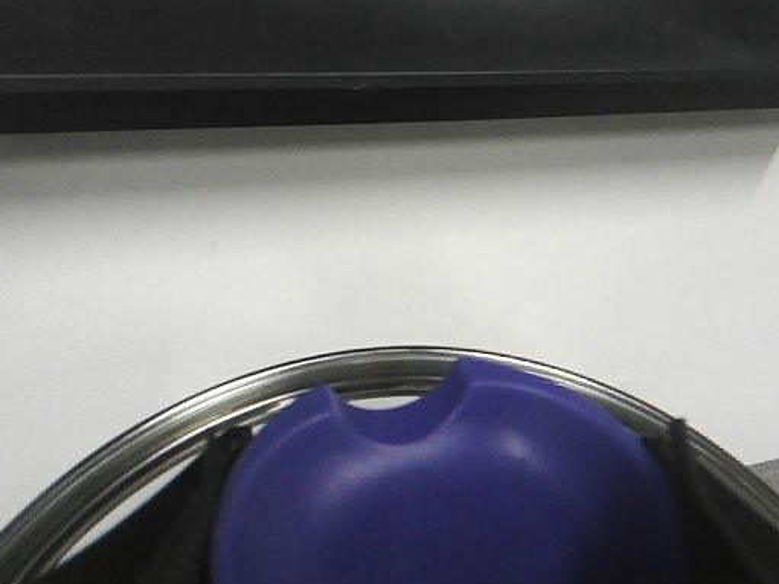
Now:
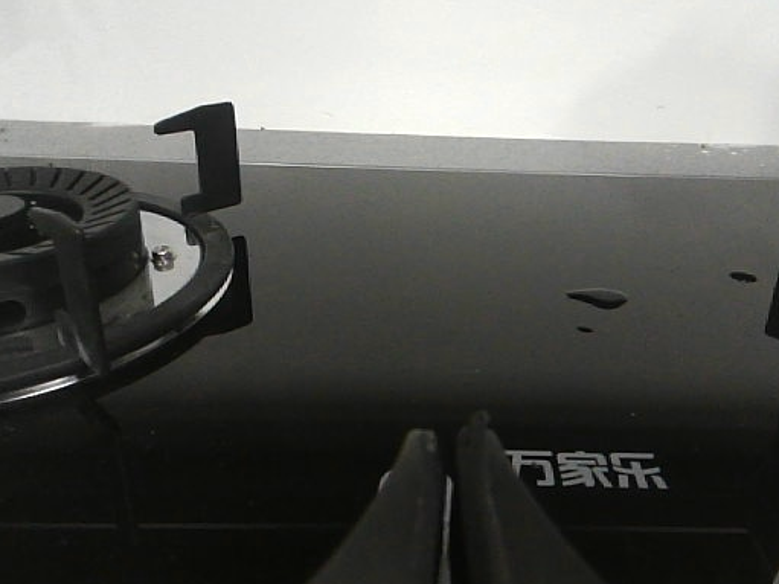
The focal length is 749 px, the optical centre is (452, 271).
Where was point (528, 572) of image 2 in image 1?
on the gripper
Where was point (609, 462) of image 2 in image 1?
out of view
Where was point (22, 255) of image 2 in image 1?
out of view
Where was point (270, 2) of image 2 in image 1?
out of view
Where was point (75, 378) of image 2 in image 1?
out of view
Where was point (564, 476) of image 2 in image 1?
out of view
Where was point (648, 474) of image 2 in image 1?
out of view
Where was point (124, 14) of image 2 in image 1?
out of view
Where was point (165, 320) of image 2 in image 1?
out of view
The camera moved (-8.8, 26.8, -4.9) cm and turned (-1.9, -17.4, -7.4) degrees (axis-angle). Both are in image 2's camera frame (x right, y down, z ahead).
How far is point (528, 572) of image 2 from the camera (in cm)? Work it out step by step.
Match in image 1: it moves with the camera, so can't triangulate
Depth ≈ 7.6 cm
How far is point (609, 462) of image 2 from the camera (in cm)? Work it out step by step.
Match in image 1: out of view, so can't triangulate
Depth ≈ 23.2 cm
